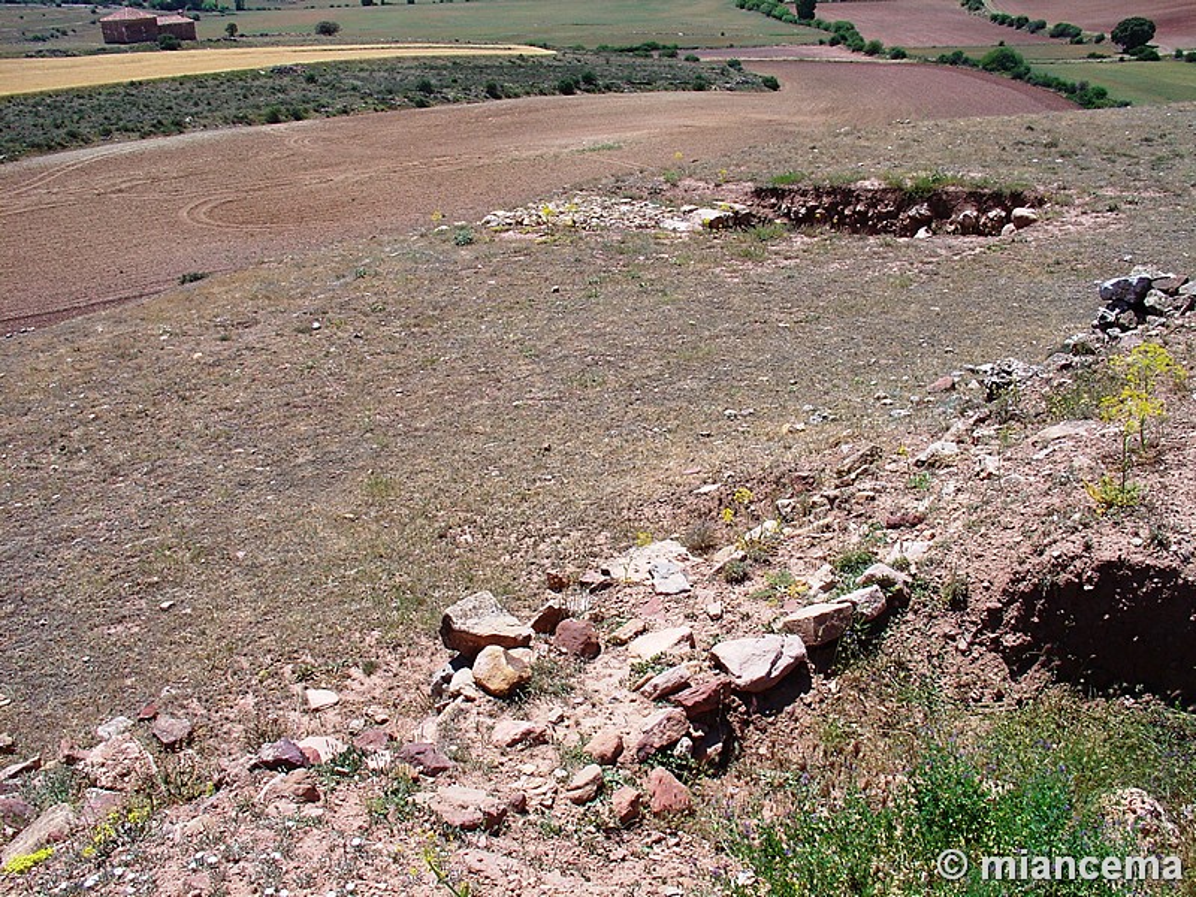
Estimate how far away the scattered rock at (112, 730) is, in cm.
607.8
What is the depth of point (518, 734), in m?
5.254
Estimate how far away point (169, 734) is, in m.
5.848
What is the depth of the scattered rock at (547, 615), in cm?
652.0
